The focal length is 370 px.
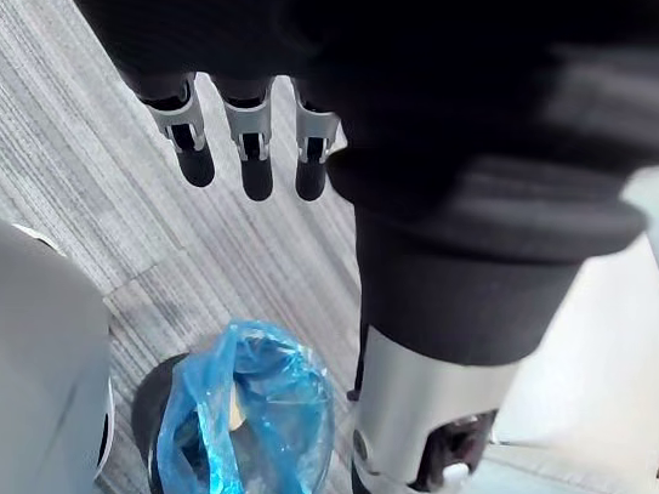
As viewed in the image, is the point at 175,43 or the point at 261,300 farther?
the point at 261,300

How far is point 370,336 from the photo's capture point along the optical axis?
7.3 cm

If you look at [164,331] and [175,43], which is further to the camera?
[164,331]

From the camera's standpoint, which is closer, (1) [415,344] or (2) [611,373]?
(1) [415,344]

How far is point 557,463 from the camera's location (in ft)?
1.472

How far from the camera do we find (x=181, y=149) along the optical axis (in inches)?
6.06

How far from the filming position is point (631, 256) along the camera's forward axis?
696mm

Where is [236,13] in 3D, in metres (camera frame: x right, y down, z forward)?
(-0.015, -0.038, 0.060)

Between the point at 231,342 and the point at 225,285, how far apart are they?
289 millimetres

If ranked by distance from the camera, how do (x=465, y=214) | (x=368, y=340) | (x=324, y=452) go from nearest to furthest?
(x=465, y=214), (x=368, y=340), (x=324, y=452)

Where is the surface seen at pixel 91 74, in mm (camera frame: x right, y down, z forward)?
(-375, -271, 572)

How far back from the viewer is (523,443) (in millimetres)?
489

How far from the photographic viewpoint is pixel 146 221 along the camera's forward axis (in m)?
0.582

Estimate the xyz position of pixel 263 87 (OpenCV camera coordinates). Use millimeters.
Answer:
(-21, -50, 116)

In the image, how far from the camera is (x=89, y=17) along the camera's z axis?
0.071 meters

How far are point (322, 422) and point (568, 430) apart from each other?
324 mm

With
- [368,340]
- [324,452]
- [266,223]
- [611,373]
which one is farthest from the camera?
[266,223]

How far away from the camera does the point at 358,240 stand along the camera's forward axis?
70 mm

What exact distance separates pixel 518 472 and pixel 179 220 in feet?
2.017

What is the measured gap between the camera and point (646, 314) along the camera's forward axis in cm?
67.5

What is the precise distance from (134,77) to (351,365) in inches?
28.75

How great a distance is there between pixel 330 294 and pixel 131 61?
27.17 inches

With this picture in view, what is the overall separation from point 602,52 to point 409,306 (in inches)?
1.68
